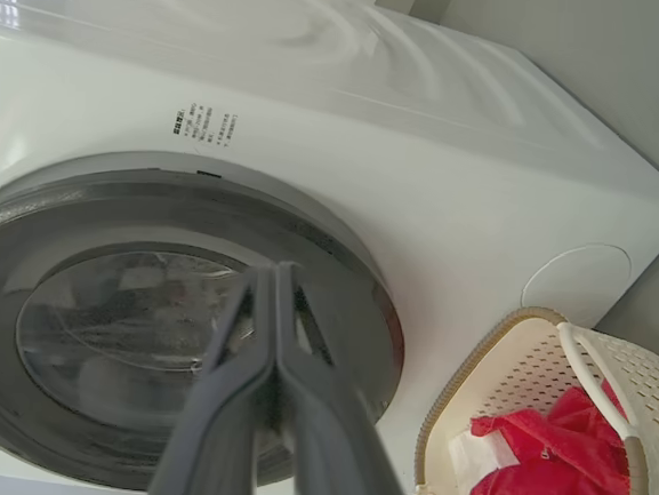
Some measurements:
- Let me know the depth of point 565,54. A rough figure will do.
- Approximately 740 mm
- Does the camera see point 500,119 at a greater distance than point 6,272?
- Yes
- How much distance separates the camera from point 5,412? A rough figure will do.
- Approximately 545 mm
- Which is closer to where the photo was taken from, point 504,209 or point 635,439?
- Point 635,439
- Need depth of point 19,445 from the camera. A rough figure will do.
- Approximately 571 mm
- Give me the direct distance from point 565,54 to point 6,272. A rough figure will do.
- Approximately 697 mm
